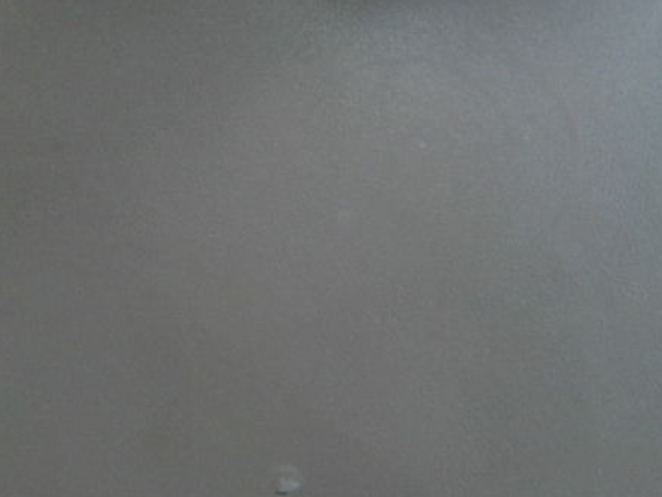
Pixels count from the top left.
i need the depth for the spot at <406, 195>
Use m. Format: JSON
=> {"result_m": 0.18}
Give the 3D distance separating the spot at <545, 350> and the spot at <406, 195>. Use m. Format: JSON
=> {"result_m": 0.05}
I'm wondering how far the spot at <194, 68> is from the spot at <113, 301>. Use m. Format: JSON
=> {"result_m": 0.06}
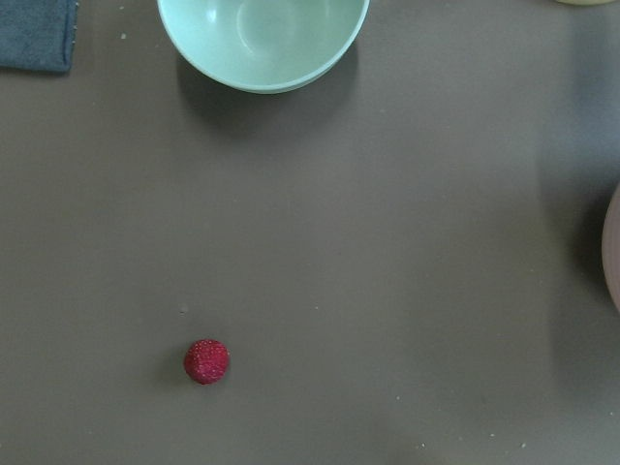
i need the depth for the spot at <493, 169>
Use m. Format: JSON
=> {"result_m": 0.33}
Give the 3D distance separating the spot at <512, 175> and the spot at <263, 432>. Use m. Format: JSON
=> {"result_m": 0.26}
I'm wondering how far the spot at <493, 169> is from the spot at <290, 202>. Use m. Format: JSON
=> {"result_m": 0.15}
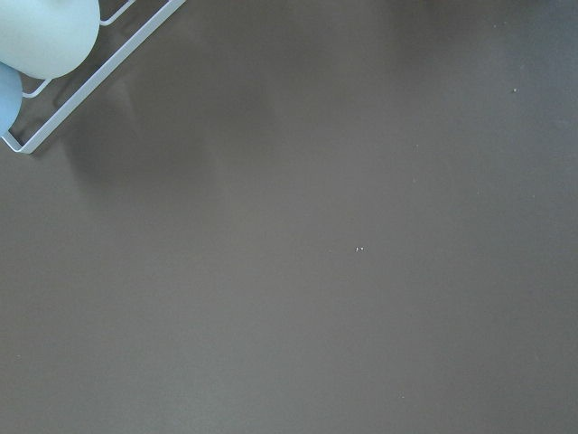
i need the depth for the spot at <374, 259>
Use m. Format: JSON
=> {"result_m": 0.35}
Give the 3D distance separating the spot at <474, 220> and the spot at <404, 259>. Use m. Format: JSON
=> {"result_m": 0.06}
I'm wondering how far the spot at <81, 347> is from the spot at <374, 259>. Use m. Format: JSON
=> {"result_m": 0.27}
